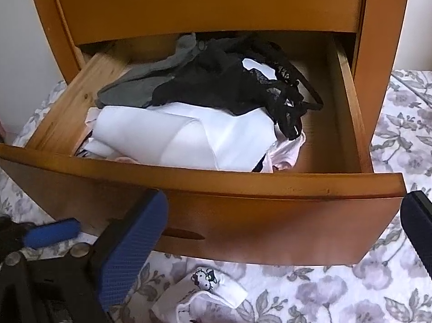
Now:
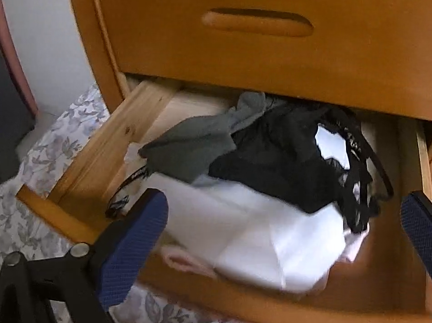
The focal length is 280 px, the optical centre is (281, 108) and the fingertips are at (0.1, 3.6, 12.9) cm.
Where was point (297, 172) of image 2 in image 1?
[226, 86]
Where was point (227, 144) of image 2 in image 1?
[167, 76]
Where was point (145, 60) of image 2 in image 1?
[96, 29]
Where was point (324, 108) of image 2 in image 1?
[243, 36]
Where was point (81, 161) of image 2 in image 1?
[49, 119]
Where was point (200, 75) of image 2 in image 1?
[141, 30]
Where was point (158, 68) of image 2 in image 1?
[107, 33]
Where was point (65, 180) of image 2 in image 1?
[36, 135]
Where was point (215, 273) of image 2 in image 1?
[157, 166]
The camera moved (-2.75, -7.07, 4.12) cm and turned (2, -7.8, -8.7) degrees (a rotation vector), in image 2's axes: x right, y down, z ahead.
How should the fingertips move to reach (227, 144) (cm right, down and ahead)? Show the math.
Same point in image 1: (167, 76)
Lens distortion: small
Corrected for the turn = (167, 76) rotated by (-2, 7.8, 8.7) degrees = (215, 74)
Parallax in y = 74 - 144 = -70 px
Pixels from centre = 74 - 108 = -34 px
Depth = (focal length × move down - pixels from centre × move ahead) / parallax = (280 × (-7.07) - (-34) × 4.12) / (-70) = (-1979.6 - (-140.08)) / (-70) = -1839.52 / (-70) = 26.3 cm
Right of the camera = (x - centre x) × depth / focal length = (227 - 281) × 26.3 / 280 = -5.1 cm
Down from the camera = (y - centre y) × depth / focal length = (144 - 108) × 26.3 / 280 = 3.4 cm
Offset = (right, down, depth) - fingertips = (-5.1, 3.4, 26.3) - (0.1, 3.6, 12.9) = (-5.2, -0.2, 13.4) cm
Between the fingers? no
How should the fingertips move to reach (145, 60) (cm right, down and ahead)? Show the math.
Same point in image 1: (96, 29)
Lens distortion: too large to triangulate
Estimated depth ≈ 28.4 cm
Right of the camera ≈ -15.2 cm
Down from the camera ≈ -5.5 cm
Offset = (right, down, depth) - fingertips = (-15.2, -5.5, 28.4) - (0.1, 3.6, 12.9) = (-15.3, -9.1, 15.5) cm
Between the fingers? no
